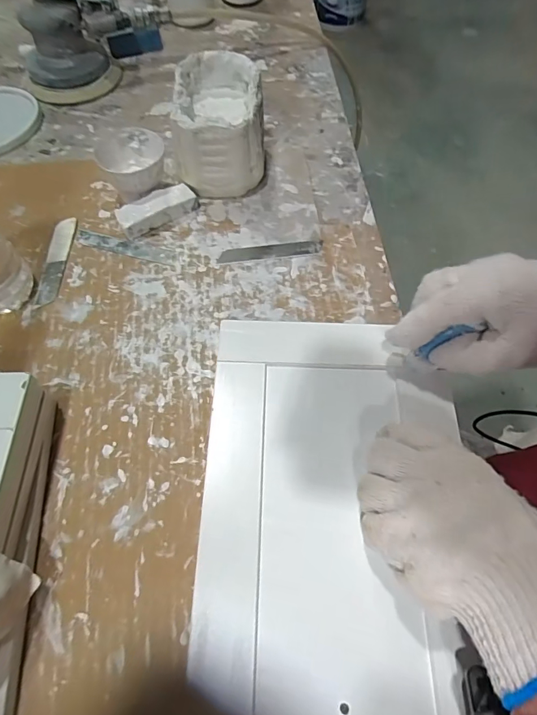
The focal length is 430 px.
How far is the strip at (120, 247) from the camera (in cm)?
40.2
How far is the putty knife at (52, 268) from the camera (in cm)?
39.5
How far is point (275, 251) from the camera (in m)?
0.397
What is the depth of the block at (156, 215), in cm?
41.2
